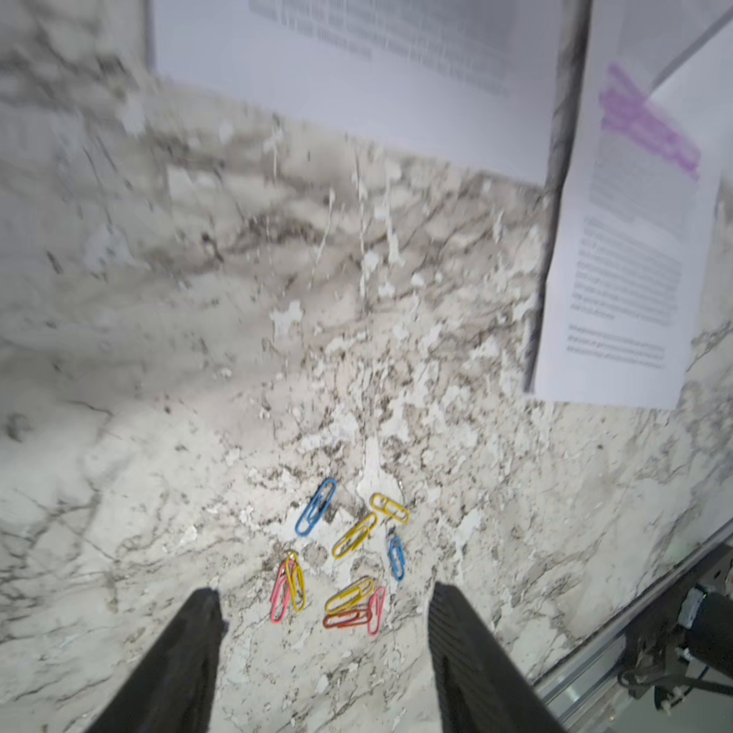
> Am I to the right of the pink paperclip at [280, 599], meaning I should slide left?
Yes
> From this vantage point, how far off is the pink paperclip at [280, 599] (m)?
0.187 metres.
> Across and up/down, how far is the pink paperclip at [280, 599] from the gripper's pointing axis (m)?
0.016 metres to the left / 0.082 metres down.
